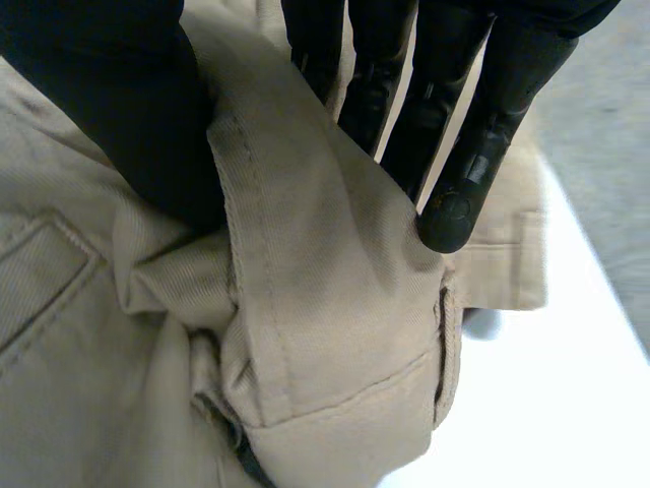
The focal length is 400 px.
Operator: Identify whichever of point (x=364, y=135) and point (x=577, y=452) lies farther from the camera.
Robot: point (x=577, y=452)
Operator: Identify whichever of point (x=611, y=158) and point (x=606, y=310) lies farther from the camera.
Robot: point (x=611, y=158)
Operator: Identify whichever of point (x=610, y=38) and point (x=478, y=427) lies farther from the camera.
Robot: point (x=610, y=38)
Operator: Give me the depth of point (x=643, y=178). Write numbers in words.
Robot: five hundred twenty-six millimetres
